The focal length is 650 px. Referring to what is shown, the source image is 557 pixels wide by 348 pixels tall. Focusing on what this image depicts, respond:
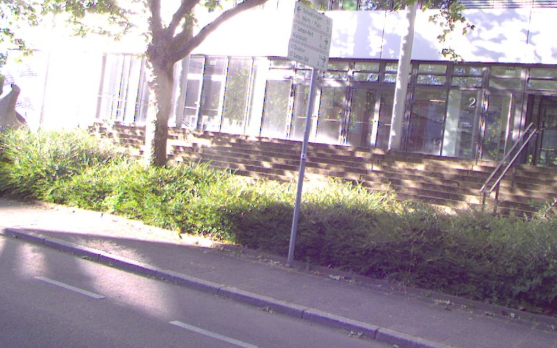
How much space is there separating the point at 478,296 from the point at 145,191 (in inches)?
230

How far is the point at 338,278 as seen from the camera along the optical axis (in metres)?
8.92

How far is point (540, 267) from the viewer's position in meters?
7.68

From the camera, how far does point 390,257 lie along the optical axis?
869cm

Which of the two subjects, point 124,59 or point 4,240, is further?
point 124,59

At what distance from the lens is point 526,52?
20.2 m

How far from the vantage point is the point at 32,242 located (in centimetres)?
953

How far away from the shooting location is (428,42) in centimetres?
2193

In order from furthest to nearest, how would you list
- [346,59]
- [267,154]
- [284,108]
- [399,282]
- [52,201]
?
[284,108] → [346,59] → [267,154] → [52,201] → [399,282]

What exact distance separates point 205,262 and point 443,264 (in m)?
3.23

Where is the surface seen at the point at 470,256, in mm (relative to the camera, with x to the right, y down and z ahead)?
(2522, 1036, 8426)

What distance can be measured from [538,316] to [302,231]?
3508mm

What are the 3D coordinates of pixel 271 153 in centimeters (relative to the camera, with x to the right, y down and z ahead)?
(-18, -59, 1921)

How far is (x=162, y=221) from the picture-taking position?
1086 centimetres

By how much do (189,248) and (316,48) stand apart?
3.53m

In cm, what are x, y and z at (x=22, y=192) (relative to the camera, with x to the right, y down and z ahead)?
(-493, 34, 1260)

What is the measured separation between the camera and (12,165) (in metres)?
13.2

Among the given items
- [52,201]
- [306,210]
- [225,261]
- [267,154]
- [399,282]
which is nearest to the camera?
[399,282]

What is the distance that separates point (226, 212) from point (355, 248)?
91.3 inches

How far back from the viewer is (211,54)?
27.0 m

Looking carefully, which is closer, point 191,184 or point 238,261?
point 238,261

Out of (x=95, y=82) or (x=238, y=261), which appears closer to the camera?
(x=238, y=261)

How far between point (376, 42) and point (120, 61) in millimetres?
14301
